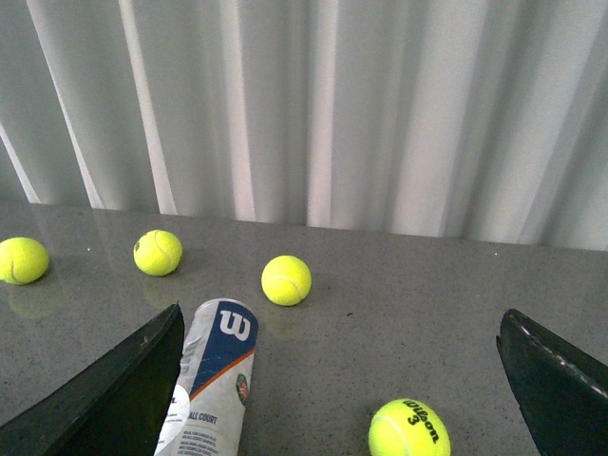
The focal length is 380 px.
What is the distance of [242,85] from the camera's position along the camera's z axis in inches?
23.02

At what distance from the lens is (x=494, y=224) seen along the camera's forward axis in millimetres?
662

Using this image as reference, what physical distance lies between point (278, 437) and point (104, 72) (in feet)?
2.013

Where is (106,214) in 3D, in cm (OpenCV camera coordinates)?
(-38.2, -3.6, 72.8)

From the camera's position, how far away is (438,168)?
61.6 cm

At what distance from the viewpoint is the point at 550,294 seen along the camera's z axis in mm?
550

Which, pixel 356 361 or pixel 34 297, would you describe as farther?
pixel 34 297

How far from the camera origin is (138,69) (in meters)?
0.585

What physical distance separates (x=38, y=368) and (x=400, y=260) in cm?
50.9

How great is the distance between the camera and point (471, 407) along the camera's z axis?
0.387m

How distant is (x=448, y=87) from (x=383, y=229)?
264mm

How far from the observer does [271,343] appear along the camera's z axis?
45.9cm

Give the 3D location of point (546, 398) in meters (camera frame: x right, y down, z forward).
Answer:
(0.053, 0.036, 0.082)

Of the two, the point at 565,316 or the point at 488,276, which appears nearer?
the point at 565,316

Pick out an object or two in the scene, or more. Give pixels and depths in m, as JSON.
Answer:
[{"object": "tennis can", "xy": [217, 376], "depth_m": 0.338}]

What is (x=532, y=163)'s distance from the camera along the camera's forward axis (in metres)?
0.591

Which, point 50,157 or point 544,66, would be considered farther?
point 50,157

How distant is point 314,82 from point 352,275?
300 millimetres
